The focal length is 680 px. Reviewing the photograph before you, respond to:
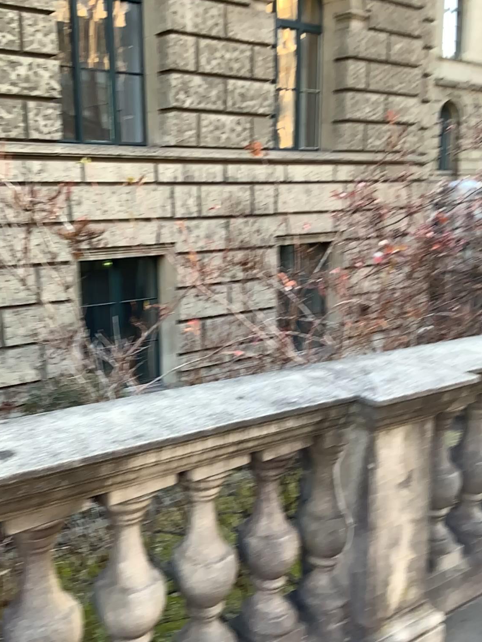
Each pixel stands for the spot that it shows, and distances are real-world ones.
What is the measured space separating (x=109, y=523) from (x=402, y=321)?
5.14ft

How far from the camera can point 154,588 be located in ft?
6.17

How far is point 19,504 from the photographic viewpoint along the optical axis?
1.52m

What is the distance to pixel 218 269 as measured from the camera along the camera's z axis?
3270 mm

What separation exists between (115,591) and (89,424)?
1.66 ft

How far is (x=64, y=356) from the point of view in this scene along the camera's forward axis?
2.49 meters

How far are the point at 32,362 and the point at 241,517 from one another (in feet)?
3.52

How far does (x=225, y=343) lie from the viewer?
2904 mm

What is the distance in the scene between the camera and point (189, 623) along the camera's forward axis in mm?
2051

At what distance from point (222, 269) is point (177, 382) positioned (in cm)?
100

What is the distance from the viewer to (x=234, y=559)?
2128 mm

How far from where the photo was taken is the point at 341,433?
7.24 ft

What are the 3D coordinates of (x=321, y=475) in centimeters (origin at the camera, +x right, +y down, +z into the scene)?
(27, 52, 231)

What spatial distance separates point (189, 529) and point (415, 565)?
95cm

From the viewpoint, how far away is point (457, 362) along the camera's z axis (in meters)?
2.39

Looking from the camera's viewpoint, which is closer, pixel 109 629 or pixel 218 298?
pixel 109 629

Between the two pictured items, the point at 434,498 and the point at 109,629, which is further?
the point at 434,498

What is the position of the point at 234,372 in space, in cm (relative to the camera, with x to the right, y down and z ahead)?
(-2, 19, 251)

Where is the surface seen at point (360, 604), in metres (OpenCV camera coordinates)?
(0.40, 0.95, 2.31)

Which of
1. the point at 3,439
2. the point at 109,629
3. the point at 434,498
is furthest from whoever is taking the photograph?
the point at 434,498

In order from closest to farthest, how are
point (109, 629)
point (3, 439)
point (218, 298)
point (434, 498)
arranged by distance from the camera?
1. point (3, 439)
2. point (109, 629)
3. point (434, 498)
4. point (218, 298)

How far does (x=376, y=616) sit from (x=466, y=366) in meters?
0.91
